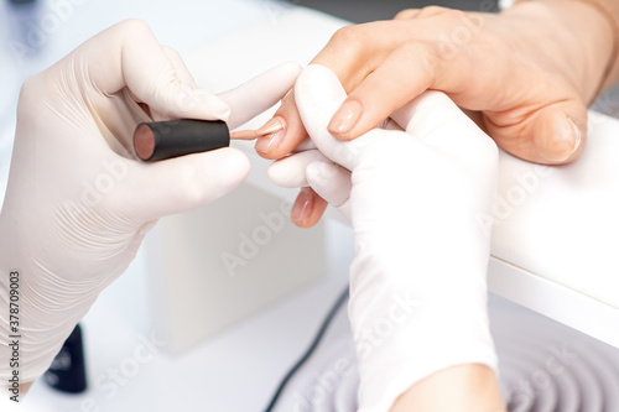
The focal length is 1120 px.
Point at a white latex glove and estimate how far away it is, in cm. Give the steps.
Position in the image: (405, 231)
Endpoints: (326, 68), (432, 373)
Span in the image = √((432 - 326)² + (373 - 68)²) = 323 px
Real span ≈ 15.8 cm
Distance from the camera = focal length · real span / span in the image = 1120 · 15.8 / 323 = 54.8 cm
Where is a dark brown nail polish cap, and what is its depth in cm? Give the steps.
Position in the image: (178, 137)
Endpoints: (134, 142), (229, 133)
Span in the image = √((229 - 134)² + (142 - 133)²) = 95 px
Real span ≈ 4.9 cm
Distance from the camera = focal length · real span / span in the image = 1120 · 4.9 / 95 = 57.8 cm
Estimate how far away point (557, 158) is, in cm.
62.2
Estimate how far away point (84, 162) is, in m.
0.601
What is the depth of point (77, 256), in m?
0.627
